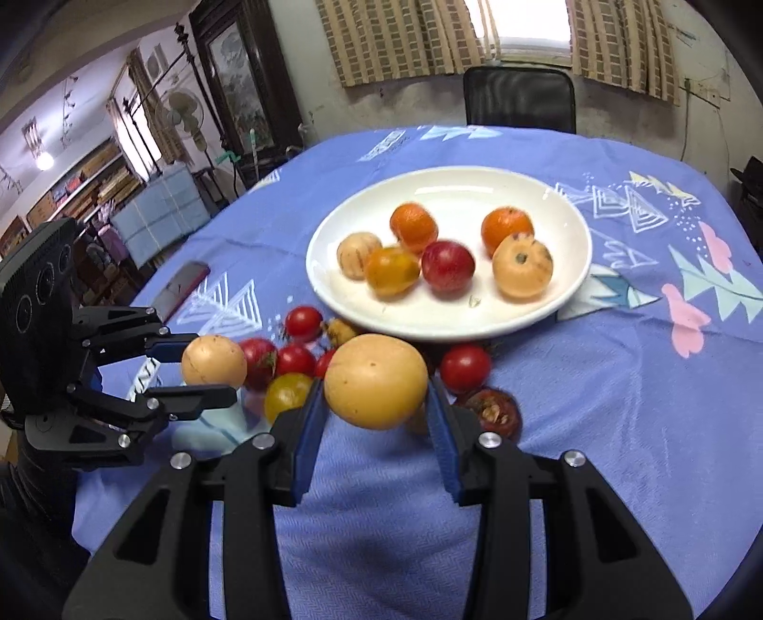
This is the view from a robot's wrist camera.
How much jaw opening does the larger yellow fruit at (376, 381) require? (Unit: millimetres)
40 mm.
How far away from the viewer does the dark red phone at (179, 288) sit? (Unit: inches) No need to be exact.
14 in.
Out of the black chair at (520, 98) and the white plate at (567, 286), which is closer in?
The white plate.
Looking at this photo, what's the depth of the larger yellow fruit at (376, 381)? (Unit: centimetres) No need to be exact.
10 cm.
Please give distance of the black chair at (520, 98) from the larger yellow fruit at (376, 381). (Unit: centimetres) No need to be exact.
115 cm.
